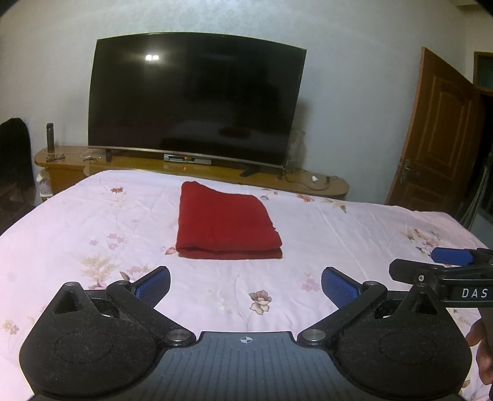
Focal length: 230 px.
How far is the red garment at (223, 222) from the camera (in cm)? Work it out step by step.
Actual size ~ 23.3 cm
Edges: (178, 218), (273, 227)
Size in the image = sqrt((273 - 178)**2 + (227 - 218)**2) = 95 px
Depth = focal length * actual size / size in the image = 230 * 23.3 / 95 = 56.4 cm
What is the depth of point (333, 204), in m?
0.855
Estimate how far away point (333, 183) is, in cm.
141.4
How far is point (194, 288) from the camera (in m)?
0.369
